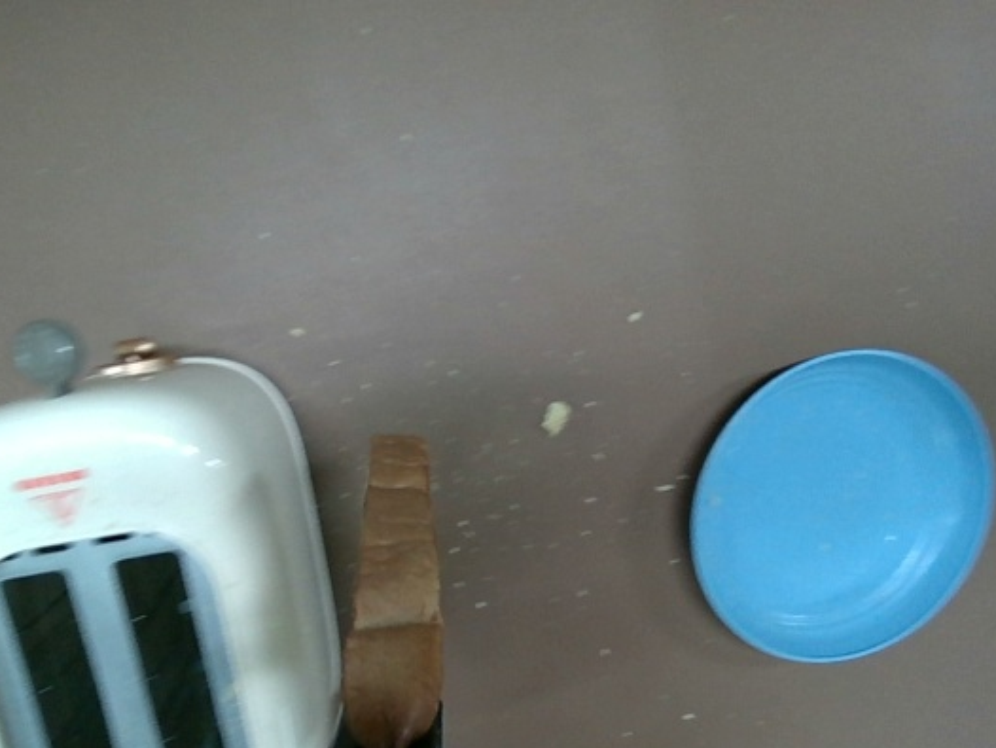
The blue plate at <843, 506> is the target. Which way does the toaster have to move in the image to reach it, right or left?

Right

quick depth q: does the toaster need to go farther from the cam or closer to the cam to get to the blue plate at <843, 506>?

Farther

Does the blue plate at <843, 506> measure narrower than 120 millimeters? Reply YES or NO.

NO

